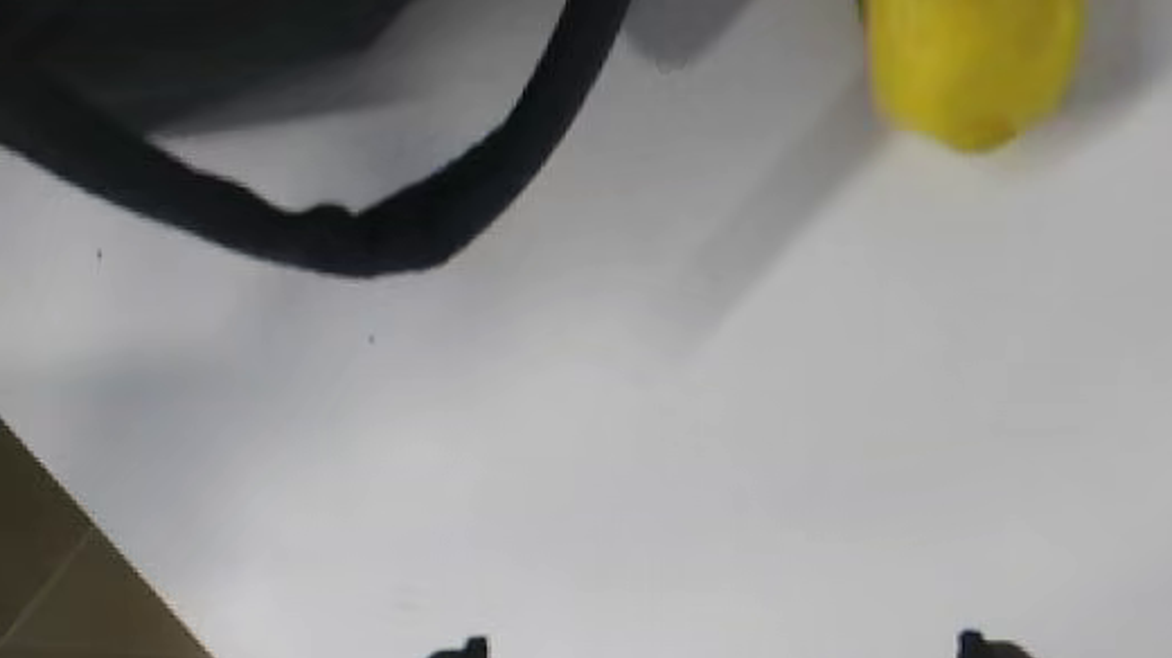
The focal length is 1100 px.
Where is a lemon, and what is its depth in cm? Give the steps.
Pixel: (970, 68)
Edge pixels: (871, 69), (1073, 69)
Span in pixels = 1073 - 871 = 202 px
Physical span ≈ 3.9 cm
Depth = focal length * physical span / span in pixels = 1100 * 3.9 / 202 = 21.2 cm
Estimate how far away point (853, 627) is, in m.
0.26
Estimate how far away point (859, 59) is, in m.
0.25
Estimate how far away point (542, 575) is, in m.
0.28
